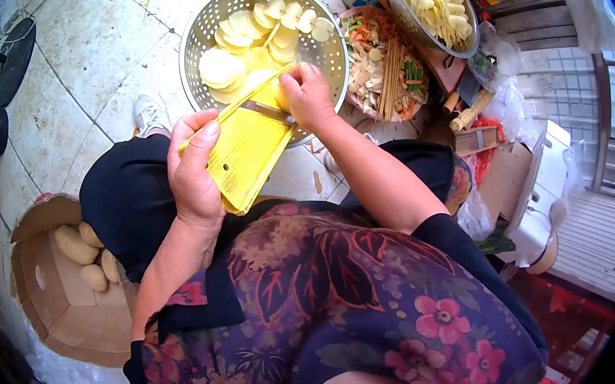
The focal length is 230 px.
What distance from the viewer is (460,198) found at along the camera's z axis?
0.370m

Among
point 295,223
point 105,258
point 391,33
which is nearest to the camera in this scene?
point 295,223

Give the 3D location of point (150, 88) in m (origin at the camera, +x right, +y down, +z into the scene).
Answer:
(-0.485, -0.308, 0.542)

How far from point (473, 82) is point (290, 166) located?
733 mm

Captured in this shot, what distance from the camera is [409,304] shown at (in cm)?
13.4

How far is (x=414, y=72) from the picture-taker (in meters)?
0.588

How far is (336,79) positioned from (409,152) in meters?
0.220

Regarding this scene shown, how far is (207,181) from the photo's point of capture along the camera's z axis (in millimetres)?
201

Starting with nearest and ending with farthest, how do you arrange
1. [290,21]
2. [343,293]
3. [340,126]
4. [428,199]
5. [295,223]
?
[343,293] → [295,223] → [428,199] → [340,126] → [290,21]

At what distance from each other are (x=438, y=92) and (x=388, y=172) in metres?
0.685

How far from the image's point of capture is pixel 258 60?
1.339ft

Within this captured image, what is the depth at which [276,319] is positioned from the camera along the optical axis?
0.182 metres

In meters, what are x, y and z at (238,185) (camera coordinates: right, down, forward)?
(-0.077, -0.007, 0.251)

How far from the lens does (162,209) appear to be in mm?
224

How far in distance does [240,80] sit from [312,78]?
0.528ft

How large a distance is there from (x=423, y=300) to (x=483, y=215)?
0.835 metres

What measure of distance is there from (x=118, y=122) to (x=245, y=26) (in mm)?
522

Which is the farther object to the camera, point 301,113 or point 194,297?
point 301,113

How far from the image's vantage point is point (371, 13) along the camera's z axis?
0.543 metres

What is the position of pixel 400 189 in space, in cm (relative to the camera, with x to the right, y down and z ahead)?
(11.9, -0.2, 28.0)

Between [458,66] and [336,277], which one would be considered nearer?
[336,277]

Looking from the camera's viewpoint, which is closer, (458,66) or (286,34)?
(286,34)

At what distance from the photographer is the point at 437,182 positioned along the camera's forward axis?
0.364 m
